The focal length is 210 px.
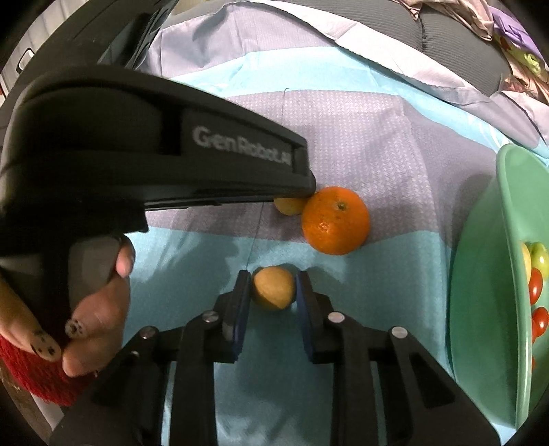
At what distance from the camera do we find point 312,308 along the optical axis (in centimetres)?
8.3

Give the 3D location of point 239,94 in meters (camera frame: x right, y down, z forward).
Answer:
(-0.052, -0.186, 0.257)

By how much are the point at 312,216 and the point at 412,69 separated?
1.178ft

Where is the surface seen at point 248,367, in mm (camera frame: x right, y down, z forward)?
(-15, 81, 99)

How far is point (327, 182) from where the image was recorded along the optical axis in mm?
157

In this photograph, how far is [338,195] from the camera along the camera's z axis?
11.5 cm

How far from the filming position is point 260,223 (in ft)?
0.502

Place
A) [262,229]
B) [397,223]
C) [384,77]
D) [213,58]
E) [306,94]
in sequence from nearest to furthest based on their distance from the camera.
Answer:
1. [397,223]
2. [262,229]
3. [306,94]
4. [384,77]
5. [213,58]

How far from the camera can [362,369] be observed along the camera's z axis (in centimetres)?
4.9

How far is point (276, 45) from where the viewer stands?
0.306 meters

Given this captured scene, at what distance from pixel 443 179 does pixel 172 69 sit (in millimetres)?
576

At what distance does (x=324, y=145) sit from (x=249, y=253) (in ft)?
0.369

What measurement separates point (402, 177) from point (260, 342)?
13.9 centimetres

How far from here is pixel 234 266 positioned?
139 millimetres

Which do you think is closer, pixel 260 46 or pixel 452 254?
pixel 452 254

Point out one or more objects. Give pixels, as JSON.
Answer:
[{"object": "green bowl", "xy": [480, 309]}]

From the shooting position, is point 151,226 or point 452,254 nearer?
point 452,254

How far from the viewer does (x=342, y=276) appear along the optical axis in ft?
0.395
